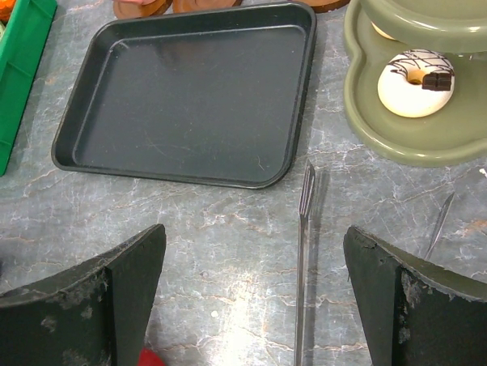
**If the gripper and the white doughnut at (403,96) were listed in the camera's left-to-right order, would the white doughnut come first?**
No.

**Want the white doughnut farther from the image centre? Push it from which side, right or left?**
Left.

